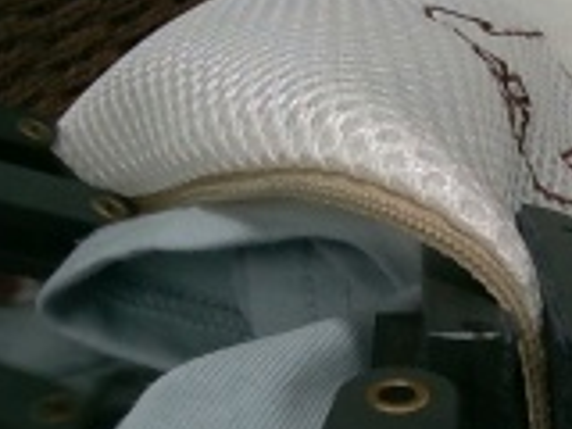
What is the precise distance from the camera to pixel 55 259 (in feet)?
0.47

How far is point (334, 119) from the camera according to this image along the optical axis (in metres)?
0.11

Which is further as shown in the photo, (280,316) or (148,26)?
(148,26)

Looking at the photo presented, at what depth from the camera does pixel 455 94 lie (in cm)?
13.9

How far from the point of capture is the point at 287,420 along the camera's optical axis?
85mm

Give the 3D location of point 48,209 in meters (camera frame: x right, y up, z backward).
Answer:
(-0.037, 0.001, -0.133)

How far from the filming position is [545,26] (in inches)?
11.41

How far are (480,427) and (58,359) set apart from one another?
0.276 feet

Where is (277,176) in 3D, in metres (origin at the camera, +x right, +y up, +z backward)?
(-0.001, 0.005, -0.111)

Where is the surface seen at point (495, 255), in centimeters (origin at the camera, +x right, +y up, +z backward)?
(2.5, -0.5, -9.0)

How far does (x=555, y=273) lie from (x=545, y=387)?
1.4cm

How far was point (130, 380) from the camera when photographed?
0.439 feet

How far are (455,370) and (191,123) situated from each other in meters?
0.07

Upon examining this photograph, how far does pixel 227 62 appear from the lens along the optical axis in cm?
13.1

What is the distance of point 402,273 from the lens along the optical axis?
0.370 feet

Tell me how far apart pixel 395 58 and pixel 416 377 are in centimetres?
8.2

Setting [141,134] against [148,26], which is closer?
[141,134]

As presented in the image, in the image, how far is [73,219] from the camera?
135mm

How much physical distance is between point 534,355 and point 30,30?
0.23 metres
